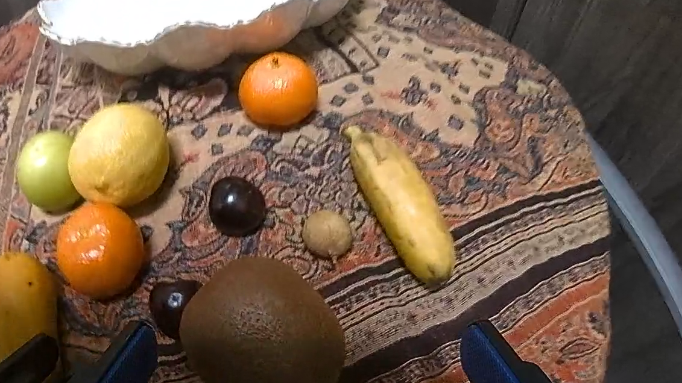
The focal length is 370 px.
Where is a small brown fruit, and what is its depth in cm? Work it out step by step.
Pixel: (328, 233)
Endpoints: (316, 211), (338, 257)
Span in pixels = sqrt((338 - 316)^2 + (257 - 211)^2) = 51 px
Real span: about 2.3 cm
Depth = focal length * real span / span in pixels = 370 * 2.3 / 51 = 16.7 cm
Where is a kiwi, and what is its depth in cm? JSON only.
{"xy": [263, 336], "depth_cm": 11.7}
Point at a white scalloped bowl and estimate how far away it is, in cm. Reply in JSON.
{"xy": [200, 5], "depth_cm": 29.9}
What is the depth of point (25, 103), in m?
0.24
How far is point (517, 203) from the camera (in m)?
0.20
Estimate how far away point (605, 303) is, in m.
0.17
